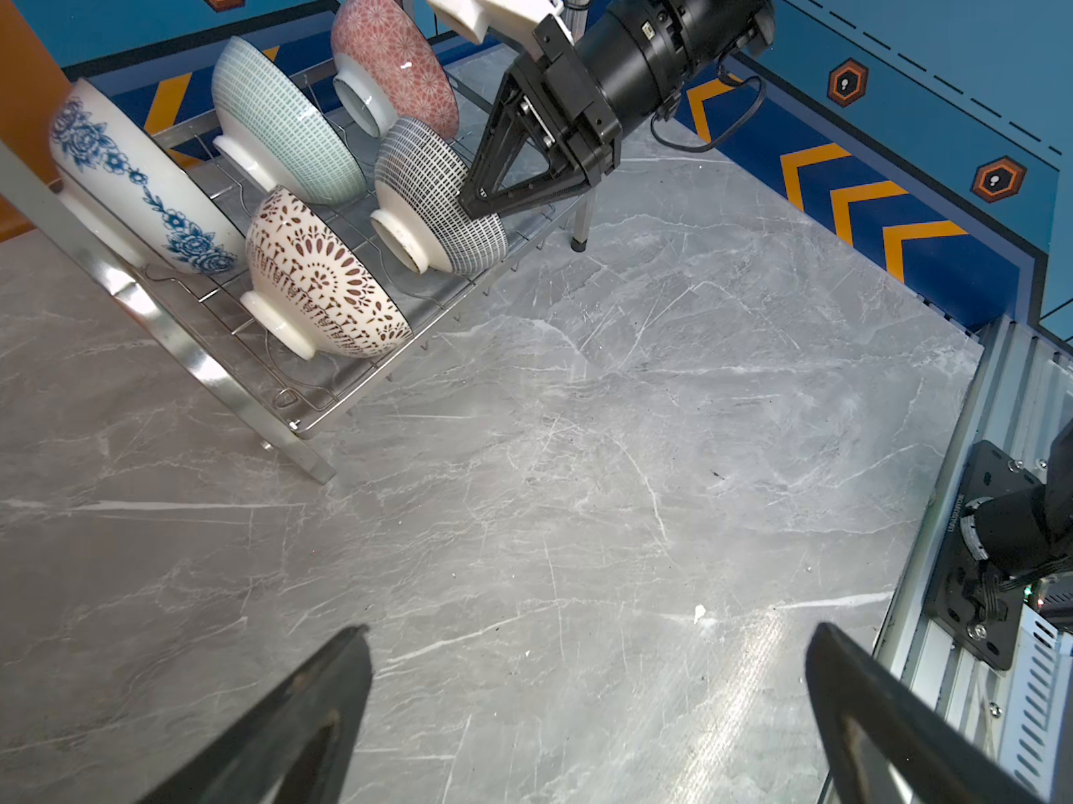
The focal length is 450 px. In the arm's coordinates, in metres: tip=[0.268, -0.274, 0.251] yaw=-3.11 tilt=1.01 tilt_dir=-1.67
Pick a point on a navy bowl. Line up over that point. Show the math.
Navy bowl: at (436, 209)
Going straight down, the gripper lands at: (520, 670)
Gap right in the image ~ -0.081 m
Gap up in the image ~ 0.240 m
Image right, in the arm's axes = (cos(yaw), sin(yaw)) = (cos(-3.11), sin(-3.11)) = (-1.000, -0.032)
Image up, in the arm's axes = (-sin(yaw), cos(yaw)) = (0.032, -1.000)
Move = gap right * image right + gap up * image up = -0.081 * (-1.000, -0.032) + 0.240 * (0.032, -1.000) = (0.089, -0.237) m
Target = tip + move = (0.268, -0.274) + (0.089, -0.237) = (0.357, -0.511) m
Distance to move = sqrt(0.089**2 + (-0.237)**2) = 0.253 m
Lined up before the move (within 0.02 m)? 0.253 >= 0.02, so no
